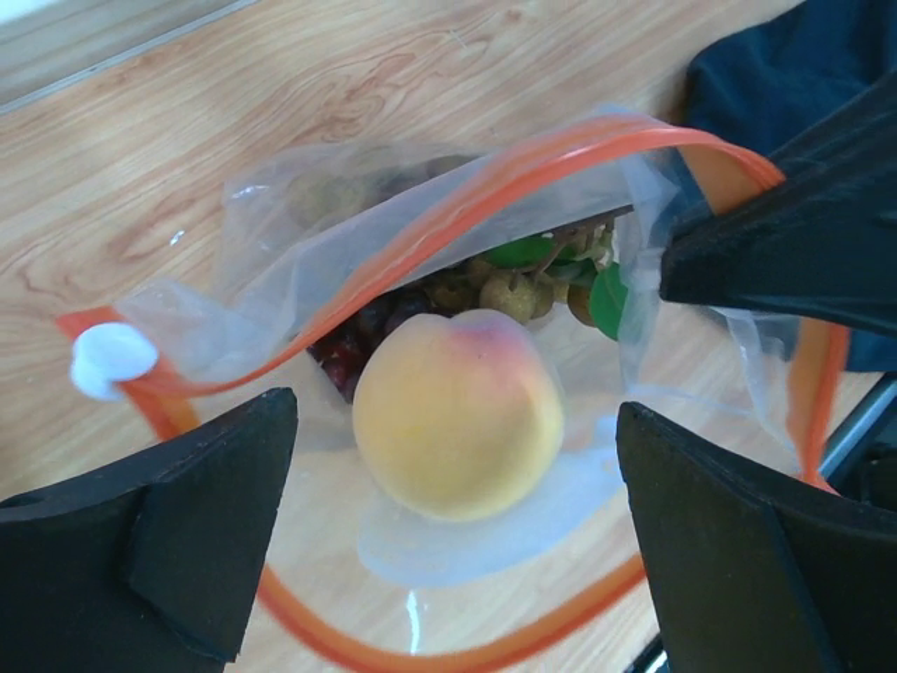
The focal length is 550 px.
With x set to the yellow oval fruit seen at (459, 400)'s center column, would img[:, x:] contain the white slider's center?
a. no b. yes
Answer:
a
Should a gripper that must stay clear of the white slider avoid moving left from the yellow oval fruit seen at (459, 400), as seen by the camera?
a. yes b. no
Answer:
a
